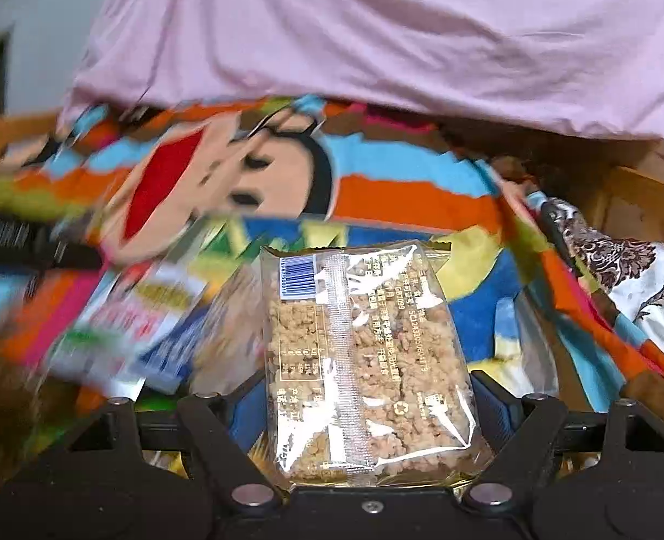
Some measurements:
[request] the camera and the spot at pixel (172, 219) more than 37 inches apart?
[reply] no
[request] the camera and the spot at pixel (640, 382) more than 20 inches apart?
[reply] no
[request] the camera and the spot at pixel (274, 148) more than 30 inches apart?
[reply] no
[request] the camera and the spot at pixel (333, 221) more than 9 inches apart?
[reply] yes
